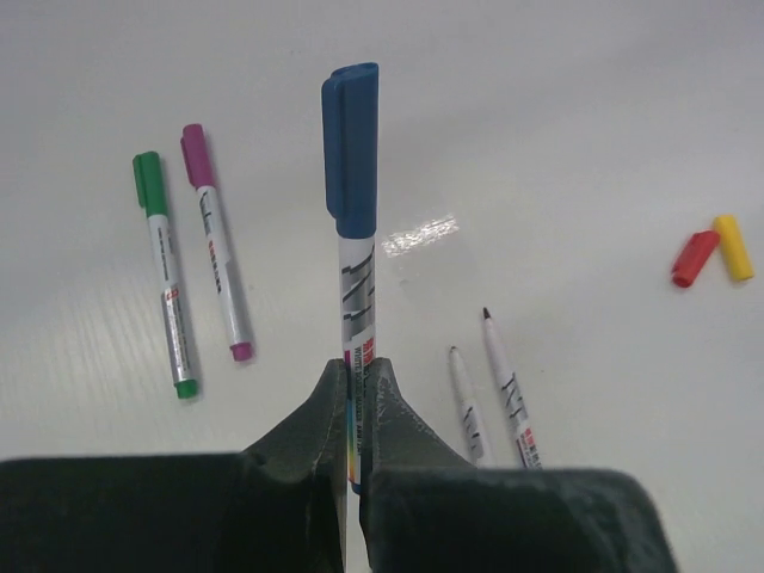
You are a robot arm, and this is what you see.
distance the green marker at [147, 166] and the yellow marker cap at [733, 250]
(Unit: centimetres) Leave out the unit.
35.5
